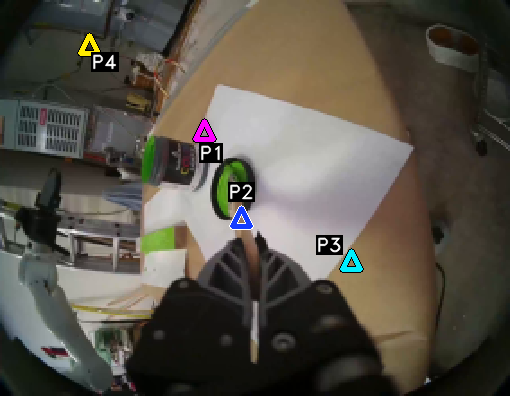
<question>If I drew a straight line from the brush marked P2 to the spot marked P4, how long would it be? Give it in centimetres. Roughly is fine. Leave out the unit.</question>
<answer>221</answer>
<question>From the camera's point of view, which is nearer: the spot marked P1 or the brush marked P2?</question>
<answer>brush marked P2</answer>
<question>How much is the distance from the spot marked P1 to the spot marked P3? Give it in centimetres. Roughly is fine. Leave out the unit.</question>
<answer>27</answer>
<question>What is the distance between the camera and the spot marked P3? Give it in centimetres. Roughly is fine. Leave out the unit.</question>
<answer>13</answer>
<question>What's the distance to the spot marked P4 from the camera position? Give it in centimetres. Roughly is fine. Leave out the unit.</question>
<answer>126</answer>
